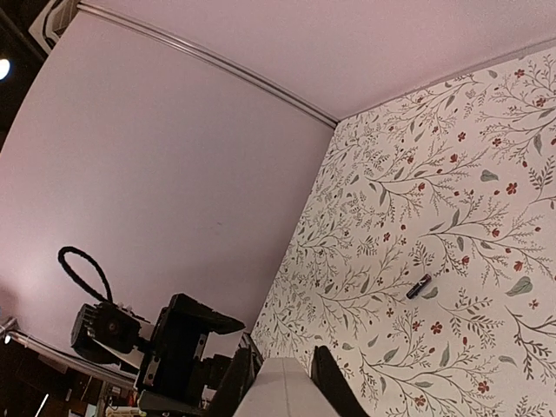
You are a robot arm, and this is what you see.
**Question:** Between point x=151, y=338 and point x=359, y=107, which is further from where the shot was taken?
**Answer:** I think point x=359, y=107.

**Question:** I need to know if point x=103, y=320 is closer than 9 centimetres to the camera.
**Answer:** no

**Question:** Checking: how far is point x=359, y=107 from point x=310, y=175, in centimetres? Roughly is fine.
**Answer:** approx 26 centimetres

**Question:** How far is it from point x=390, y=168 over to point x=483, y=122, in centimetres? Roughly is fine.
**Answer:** Estimated: 22 centimetres.

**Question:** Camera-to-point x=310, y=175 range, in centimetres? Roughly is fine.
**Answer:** Point x=310, y=175 sits about 92 centimetres away.

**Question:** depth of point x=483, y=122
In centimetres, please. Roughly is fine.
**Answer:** That's 37 centimetres.

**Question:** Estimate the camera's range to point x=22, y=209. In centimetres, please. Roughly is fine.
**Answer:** I'd say 63 centimetres.

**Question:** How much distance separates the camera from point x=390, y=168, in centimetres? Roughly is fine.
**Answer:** About 56 centimetres.

